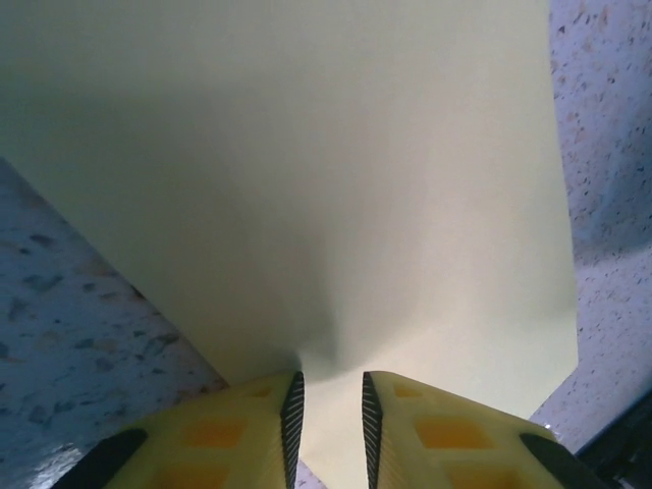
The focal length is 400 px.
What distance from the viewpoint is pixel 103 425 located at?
0.071m

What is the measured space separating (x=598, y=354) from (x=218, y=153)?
0.765ft

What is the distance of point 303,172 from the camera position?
71mm

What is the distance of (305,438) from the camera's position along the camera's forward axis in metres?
0.104

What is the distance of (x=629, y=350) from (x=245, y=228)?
27.4 centimetres

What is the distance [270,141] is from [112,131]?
0.076ft

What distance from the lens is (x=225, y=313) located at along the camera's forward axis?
7.5cm

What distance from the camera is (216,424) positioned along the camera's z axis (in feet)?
0.217

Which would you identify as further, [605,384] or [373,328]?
[605,384]

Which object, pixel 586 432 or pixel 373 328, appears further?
pixel 586 432

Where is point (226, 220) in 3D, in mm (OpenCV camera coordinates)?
(-17, -4, 67)

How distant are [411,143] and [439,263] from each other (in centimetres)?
3.6

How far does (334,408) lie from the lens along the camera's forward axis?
10.5 cm

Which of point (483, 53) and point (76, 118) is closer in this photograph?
point (76, 118)

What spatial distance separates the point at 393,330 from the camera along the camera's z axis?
4.09 inches

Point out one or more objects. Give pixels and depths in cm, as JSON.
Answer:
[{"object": "paper", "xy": [307, 154], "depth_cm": 7.0}]

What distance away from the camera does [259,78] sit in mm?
60

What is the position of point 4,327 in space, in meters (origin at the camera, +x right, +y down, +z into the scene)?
(-0.046, 0.012, 0.056)
